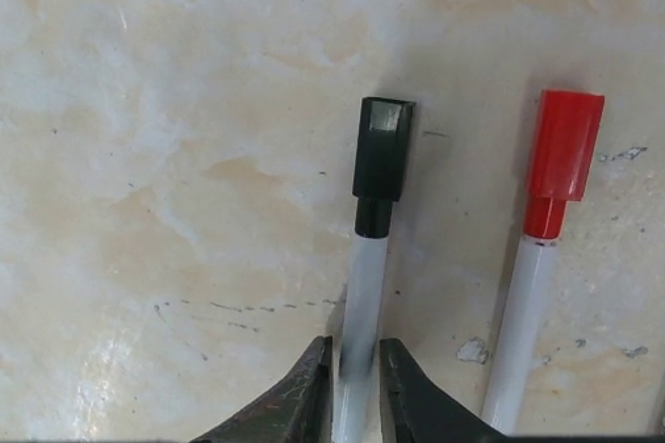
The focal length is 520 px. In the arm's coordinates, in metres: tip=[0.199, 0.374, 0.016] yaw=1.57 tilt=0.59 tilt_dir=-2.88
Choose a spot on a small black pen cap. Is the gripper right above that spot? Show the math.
Small black pen cap: at (387, 117)
Going straight down, the gripper lands at: (360, 348)
Offset right in the picture ≈ 0.008 m
Offset up in the picture ≈ 0.064 m
Picture right, in the arm's axes = (cos(yaw), sin(yaw)) = (cos(1.57), sin(1.57)) = (0.001, 1.000)
Picture up, in the arm's axes = (-sin(yaw), cos(yaw)) = (-1.000, 0.001)
Move = offset right × picture right + offset up × picture up = 0.008 × (0.001, 1.000) + 0.064 × (-1.000, 0.001) = (-0.064, 0.008) m
Target = tip + move = (0.199, 0.374) + (-0.064, 0.008) = (0.135, 0.382) m
Length of the move = √((-0.064)² + 0.008²) = 0.064 m
Lined up (within 0.02 m)? 0.064 ≥ 0.02, so no
